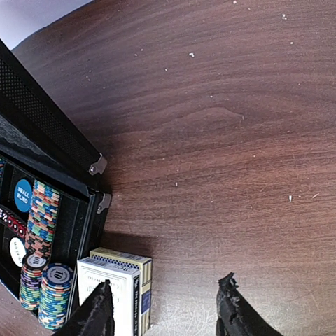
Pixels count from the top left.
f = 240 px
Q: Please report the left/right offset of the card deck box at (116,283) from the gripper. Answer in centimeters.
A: left by 4.2
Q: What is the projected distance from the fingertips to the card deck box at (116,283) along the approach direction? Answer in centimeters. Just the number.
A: 7.6
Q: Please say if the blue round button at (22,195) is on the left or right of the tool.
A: left
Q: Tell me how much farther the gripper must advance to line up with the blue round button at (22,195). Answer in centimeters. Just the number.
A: 19.9
